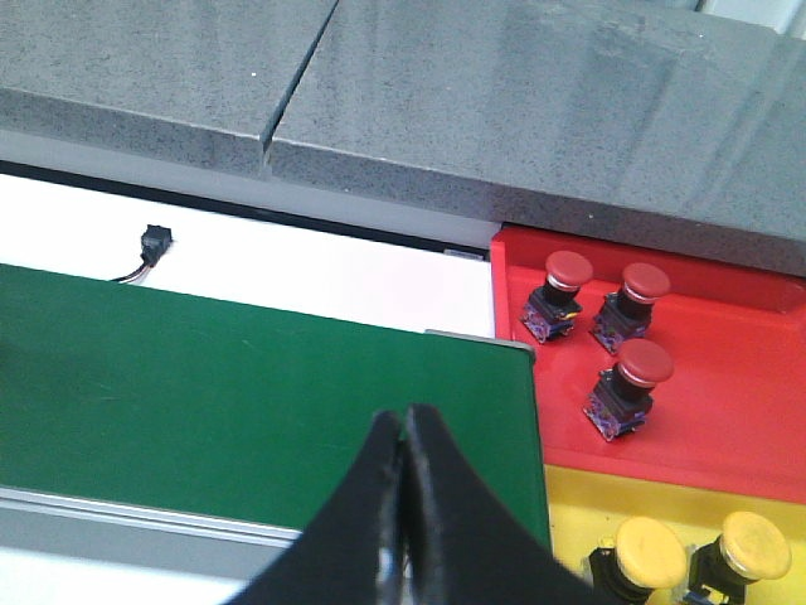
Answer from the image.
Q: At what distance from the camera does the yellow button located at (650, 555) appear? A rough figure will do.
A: about 33 cm
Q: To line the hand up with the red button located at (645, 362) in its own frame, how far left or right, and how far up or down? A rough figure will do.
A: right 16 cm; down 13 cm
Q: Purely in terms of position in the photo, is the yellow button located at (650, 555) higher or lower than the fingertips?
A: lower
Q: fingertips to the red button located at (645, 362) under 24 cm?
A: no
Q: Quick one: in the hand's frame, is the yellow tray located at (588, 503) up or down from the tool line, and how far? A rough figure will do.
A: down 21 cm
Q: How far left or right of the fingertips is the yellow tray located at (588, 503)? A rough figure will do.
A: right 12 cm
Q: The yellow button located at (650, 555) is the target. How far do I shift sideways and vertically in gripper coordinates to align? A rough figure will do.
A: right 13 cm; down 18 cm
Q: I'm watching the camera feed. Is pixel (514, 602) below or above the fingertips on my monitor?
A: below
